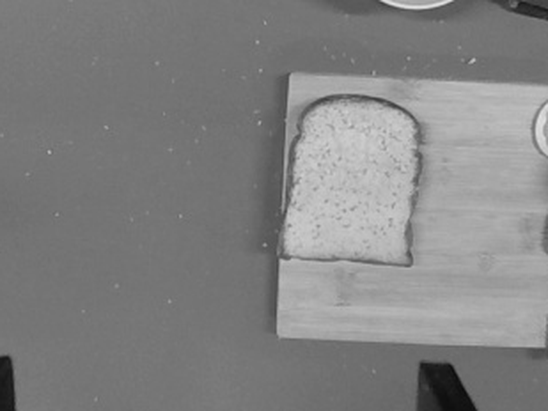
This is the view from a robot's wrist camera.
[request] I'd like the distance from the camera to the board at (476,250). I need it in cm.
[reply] 60.0
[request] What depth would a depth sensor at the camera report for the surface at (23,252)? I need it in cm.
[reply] 61.9
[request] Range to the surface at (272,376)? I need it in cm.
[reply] 65.6
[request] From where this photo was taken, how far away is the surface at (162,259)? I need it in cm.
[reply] 62.0
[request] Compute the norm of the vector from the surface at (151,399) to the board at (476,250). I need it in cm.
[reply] 32.9
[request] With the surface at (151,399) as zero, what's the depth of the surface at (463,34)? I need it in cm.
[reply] -11.2
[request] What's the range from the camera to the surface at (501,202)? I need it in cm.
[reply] 58.5
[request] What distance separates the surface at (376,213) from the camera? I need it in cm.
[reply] 58.9
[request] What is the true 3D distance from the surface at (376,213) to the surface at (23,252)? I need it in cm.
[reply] 31.4
